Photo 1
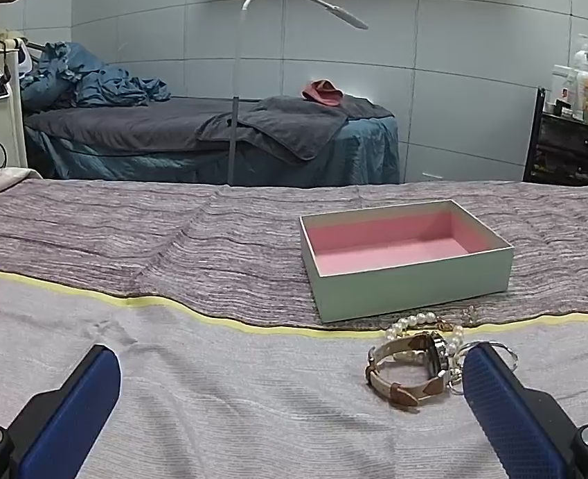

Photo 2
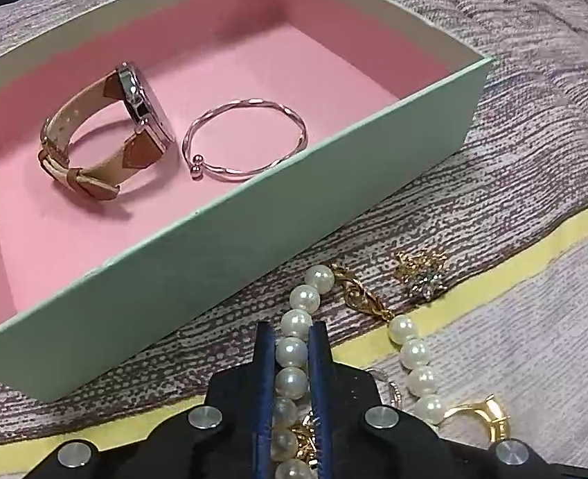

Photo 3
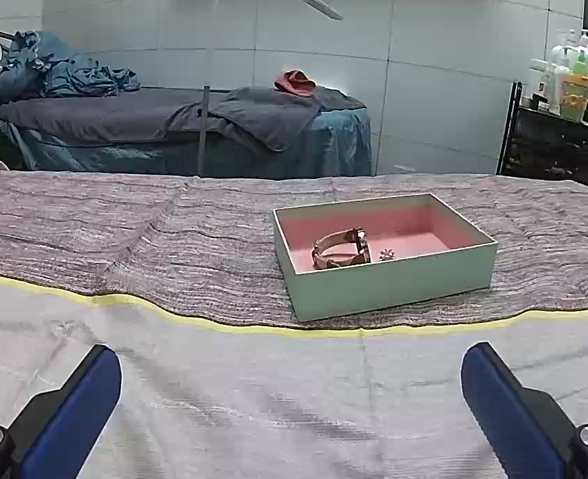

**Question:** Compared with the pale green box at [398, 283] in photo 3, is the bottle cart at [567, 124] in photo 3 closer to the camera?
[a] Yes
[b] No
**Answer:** [b] No

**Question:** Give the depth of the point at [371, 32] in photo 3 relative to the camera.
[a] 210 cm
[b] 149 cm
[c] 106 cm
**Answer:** [b] 149 cm

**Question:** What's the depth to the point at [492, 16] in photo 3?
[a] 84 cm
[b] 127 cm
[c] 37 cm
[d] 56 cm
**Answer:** [b] 127 cm

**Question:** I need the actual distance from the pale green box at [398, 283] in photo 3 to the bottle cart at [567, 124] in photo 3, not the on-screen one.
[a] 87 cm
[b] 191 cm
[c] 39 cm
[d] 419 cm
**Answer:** [a] 87 cm

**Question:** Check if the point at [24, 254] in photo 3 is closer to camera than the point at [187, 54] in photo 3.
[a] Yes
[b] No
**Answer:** [a] Yes

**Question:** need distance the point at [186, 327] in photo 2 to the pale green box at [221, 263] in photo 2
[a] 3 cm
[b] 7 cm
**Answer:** [a] 3 cm

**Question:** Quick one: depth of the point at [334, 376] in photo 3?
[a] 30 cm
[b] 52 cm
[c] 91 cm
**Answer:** [a] 30 cm

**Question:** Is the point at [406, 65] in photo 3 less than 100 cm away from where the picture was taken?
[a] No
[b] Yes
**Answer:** [a] No

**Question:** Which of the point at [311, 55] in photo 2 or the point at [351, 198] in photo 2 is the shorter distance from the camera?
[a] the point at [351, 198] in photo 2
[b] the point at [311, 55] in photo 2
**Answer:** [a] the point at [351, 198] in photo 2

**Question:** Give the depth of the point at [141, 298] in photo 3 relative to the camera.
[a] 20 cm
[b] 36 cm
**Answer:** [b] 36 cm

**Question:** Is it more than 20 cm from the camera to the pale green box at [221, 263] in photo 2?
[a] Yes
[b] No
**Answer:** [b] No

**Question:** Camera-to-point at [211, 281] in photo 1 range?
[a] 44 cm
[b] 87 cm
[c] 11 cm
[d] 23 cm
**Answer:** [a] 44 cm

